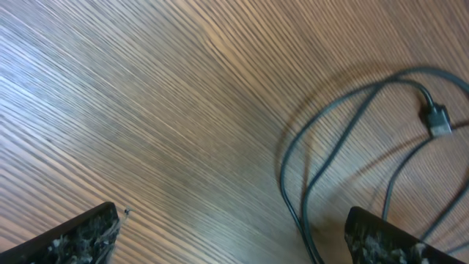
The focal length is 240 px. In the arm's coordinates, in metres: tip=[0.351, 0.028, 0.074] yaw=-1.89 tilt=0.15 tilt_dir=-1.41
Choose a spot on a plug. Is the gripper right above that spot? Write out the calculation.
Plug: at (437, 119)
Going straight down, the gripper lands at: (218, 134)
Gap right in the image: about 0.169 m
Gap up in the image: about 0.009 m
Image right, in the arm's axes = (cos(yaw), sin(yaw)) = (cos(-1.89), sin(-1.89)) = (-0.314, -0.949)
Image up, in the arm's axes = (-sin(yaw), cos(yaw)) = (0.949, -0.314)
Move = gap right * image right + gap up * image up = 0.169 * (-0.314, -0.949) + 0.009 * (0.949, -0.314) = (-0.045, -0.163) m
Goal = tip + move = (0.351, 0.028) + (-0.045, -0.163) = (0.306, -0.135) m
Length of the move = sqrt((-0.045)^2 + (-0.163)^2) = 0.169 m
Lined up (within 0.02 m)? 0.169 >= 0.02, so no
